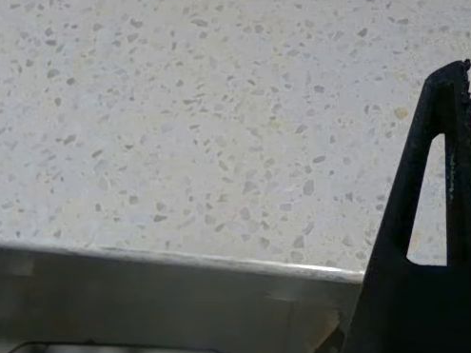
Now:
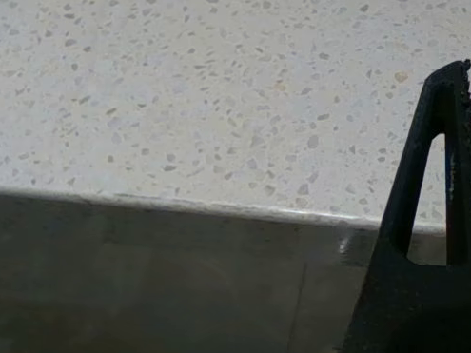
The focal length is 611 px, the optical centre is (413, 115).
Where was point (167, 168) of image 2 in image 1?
[157, 219]
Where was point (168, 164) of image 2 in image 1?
[158, 213]
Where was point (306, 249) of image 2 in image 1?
[303, 299]
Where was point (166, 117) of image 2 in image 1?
[155, 159]
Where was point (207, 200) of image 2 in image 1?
[199, 253]
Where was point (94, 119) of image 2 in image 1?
[80, 162]
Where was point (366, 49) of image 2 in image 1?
[364, 80]
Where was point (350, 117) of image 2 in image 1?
[347, 159]
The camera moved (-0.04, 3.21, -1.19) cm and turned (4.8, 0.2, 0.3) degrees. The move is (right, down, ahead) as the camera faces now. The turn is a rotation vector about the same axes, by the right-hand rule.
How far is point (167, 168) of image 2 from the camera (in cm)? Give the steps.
Same point in image 1: (157, 219)
Lens distortion: small
With the camera's turn undone = (157, 219) rotated by (-4.8, -0.2, -0.3) degrees = (150, 274)
Shift in y = 274 - 168 = 106 px
Pixels from centre = 274 - 115 = 159 px
Depth = (focal length * move down - pixels from centre * move ahead) / shift = (611 * 3.21 - 159 * (-1.19)) / 106 = (1961.31 - (-189.21)) / 106 = 2150.52 / 106 = 20.3 cm
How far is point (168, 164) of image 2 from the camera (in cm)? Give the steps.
Same point in image 1: (158, 213)
Lens distortion: small
With the camera's turn undone = (158, 213) rotated by (-4.8, -0.2, -0.3) degrees = (152, 268)
Shift in y = 268 - 164 = 104 px
Pixels from centre = 268 - 115 = 153 px
Depth = (focal length * move down - pixels from centre * move ahead) / shift = (611 * 3.21 - 153 * (-1.19)) / 104 = (1961.31 - (-182.07)) / 104 = 2143.38 / 104 = 20.6 cm
